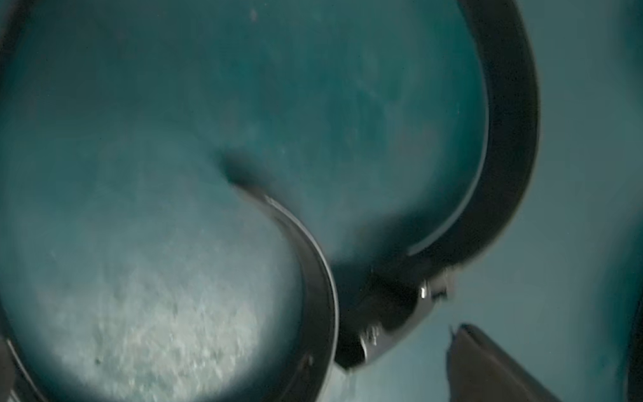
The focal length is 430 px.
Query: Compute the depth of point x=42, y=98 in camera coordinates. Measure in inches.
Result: approximately 7.1 in
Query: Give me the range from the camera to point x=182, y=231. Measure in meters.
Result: approximately 0.224 m
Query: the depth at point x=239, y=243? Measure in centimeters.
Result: approximately 24.1 cm
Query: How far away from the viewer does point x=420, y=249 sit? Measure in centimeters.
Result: approximately 29.9 cm
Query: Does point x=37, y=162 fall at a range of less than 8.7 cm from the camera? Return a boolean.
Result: false
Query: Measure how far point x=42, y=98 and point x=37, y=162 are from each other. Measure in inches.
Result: approximately 1.2 in
